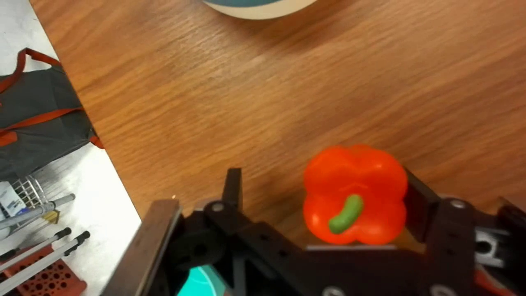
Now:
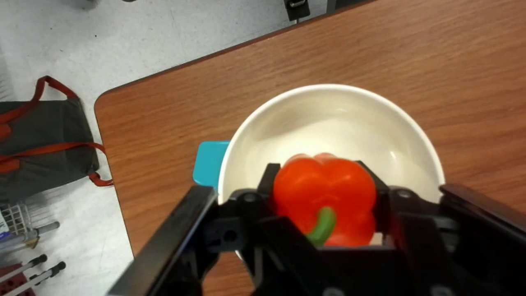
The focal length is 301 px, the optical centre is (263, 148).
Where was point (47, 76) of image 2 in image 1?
[26, 48]
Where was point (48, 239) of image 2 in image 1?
[67, 212]
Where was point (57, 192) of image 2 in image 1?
[66, 165]
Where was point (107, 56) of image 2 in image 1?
hidden
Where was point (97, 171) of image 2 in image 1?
[98, 136]
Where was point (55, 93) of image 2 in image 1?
[38, 64]
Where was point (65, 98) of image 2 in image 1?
[48, 66]
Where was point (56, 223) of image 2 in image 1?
[72, 195]
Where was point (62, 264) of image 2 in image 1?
[86, 233]
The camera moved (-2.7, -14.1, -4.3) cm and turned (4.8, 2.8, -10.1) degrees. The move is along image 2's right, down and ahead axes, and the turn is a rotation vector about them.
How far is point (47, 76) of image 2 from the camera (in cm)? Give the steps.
Same point in image 1: (26, 48)
Lens distortion: small
Corrected for the turn = (26, 48) rotated by (-4.8, -2.8, 10.1) degrees = (29, 31)
Parallax in y = 31 − 76 = -45 px
Pixels from centre = 31 − 148 = -117 px
Depth = (focal length × move down − pixels from centre × move ahead) ÷ parallax = (301 × (-14.1) − (-117) × (-4.3)) ÷ (-45) = (-4244.1 − 503.1) ÷ (-45) = -4747.2 ÷ (-45) = 105.5 cm
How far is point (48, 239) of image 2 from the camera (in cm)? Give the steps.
Same point in image 1: (67, 212)
Lens distortion: small
Corrected for the turn = (67, 212) rotated by (-4.8, -2.8, 10.1) degrees = (31, 203)
Parallax in y = 203 − 239 = -36 px
Pixels from centre = 203 − 148 = 55 px
Depth = (focal length × move down − pixels from centre × move ahead) ÷ parallax = (301 × (-14.1) − 55 × (-4.3)) ÷ (-36) = (-4244.1 − (-236.5)) ÷ (-36) = -4007.6 ÷ (-36) = 111.3 cm
